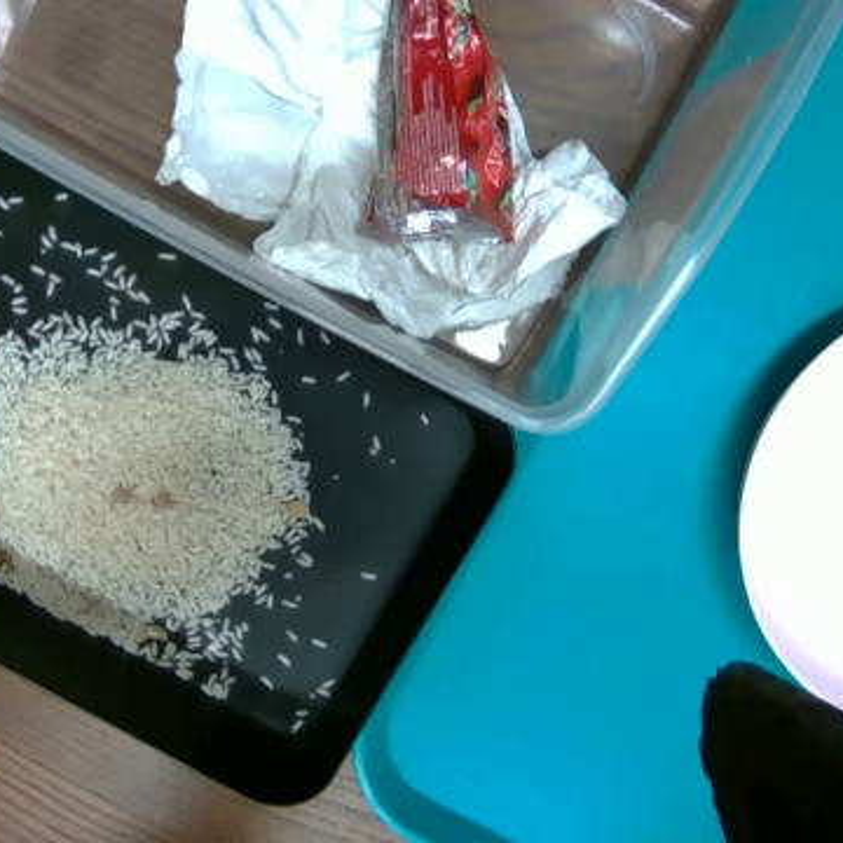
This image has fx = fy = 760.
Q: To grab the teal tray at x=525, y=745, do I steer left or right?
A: Right.
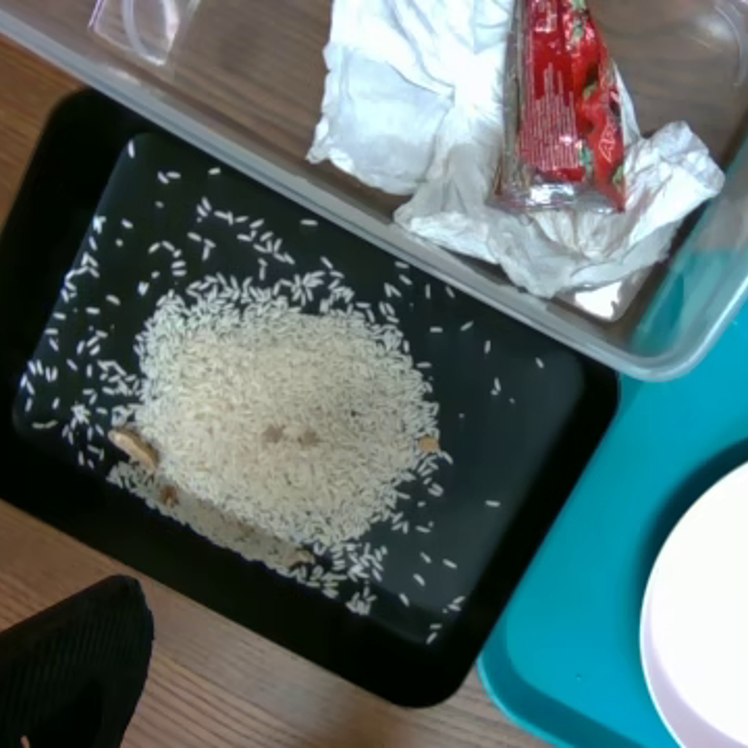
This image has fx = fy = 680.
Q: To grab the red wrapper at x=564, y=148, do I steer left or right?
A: Right.
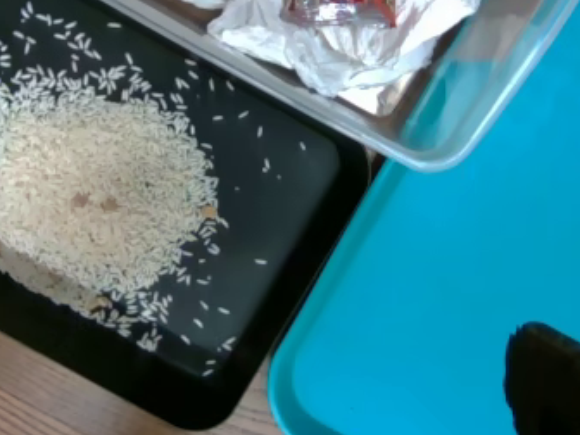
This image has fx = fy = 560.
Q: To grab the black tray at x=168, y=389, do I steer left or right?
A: Left.
